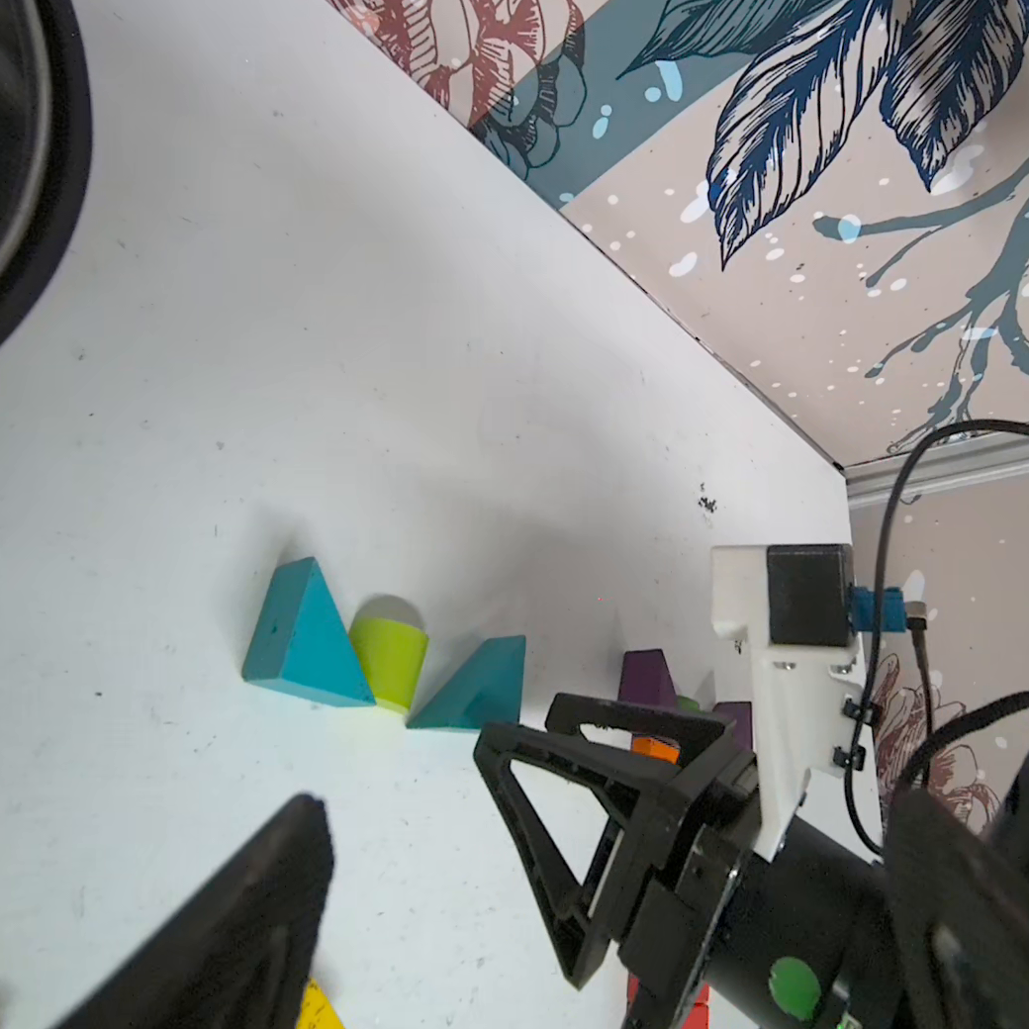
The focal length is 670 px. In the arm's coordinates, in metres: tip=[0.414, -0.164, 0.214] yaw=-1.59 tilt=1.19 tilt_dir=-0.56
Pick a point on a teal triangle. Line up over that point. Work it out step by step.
Teal triangle: at (304, 660)
Going straight down, the gripper lands at: (93, 802)
Offset right in the picture ≈ 0.041 m
Offset up in the picture ≈ 0.041 m
Picture right, in the arm's axes = (cos(yaw), sin(yaw)) = (cos(-1.59), sin(-1.59)) = (-0.019, -1.000)
Picture up, in the arm's axes = (-sin(yaw), cos(yaw)) = (1.000, -0.019)
Move = offset right × picture right + offset up × picture up = 0.041 × (-0.019, -1.000) + 0.041 × (1.000, -0.019) = (0.040, -0.042) m
Target = tip + move = (0.414, -0.164) + (0.040, -0.042) = (0.454, -0.206) m
Length of the move = √(0.040² + (-0.042)²) = 0.058 m
Lined up to begin with (within 0.02 m)? 0.058 ≥ 0.02, so no
